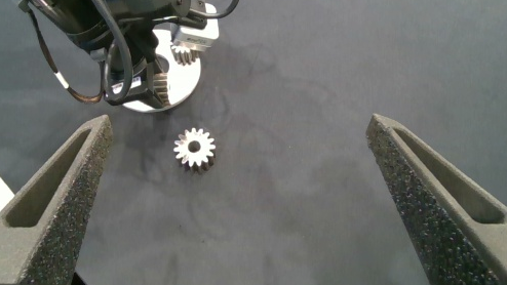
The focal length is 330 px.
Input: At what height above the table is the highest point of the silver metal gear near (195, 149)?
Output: It reaches 16 mm.
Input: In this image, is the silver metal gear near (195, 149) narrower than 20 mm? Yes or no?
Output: no
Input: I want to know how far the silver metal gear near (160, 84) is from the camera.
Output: The silver metal gear near (160, 84) sits about 375 mm away.
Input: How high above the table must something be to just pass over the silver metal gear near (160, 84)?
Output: Its top is 93 mm up.
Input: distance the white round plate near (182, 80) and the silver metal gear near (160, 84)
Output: Straight line: 94 mm.
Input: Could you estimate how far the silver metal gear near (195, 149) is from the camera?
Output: About 429 mm.
